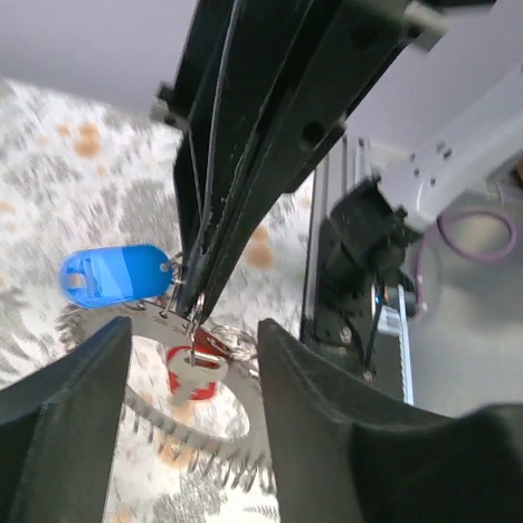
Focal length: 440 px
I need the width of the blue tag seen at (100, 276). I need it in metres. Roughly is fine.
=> 0.02 metres.
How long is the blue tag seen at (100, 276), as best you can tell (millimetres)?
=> 43 millimetres.
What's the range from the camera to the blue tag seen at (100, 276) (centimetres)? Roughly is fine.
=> 16 centimetres.
